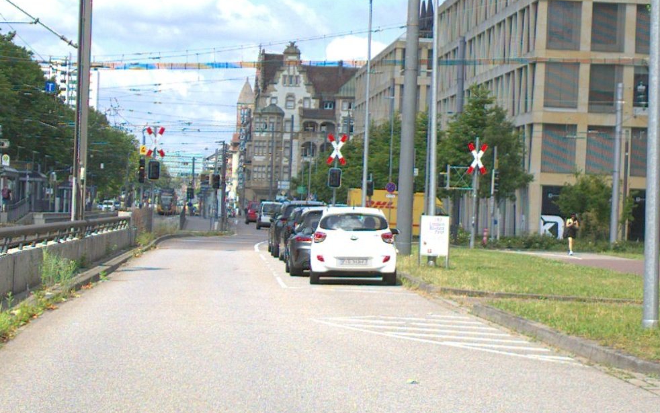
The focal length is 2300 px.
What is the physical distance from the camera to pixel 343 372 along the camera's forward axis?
21.8m

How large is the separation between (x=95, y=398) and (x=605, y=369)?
21.9ft

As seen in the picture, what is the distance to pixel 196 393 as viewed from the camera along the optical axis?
62.7 ft

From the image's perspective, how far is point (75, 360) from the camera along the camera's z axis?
2255cm

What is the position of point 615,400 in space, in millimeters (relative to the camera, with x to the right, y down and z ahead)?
(2403, 1620, 19478)

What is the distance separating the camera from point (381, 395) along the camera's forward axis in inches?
761

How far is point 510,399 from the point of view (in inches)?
760

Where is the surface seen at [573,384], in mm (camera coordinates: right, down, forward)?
(2227, 1617, 21164)

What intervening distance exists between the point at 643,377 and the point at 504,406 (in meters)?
3.48

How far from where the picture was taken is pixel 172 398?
18552mm

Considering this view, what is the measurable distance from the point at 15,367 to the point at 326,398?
3755 mm

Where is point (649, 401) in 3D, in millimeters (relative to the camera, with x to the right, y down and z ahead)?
(2699, 1638, 19560)

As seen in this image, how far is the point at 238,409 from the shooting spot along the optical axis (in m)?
17.7

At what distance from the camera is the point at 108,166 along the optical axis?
49.6 meters

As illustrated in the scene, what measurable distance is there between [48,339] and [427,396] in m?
7.39

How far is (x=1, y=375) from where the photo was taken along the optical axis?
2024cm
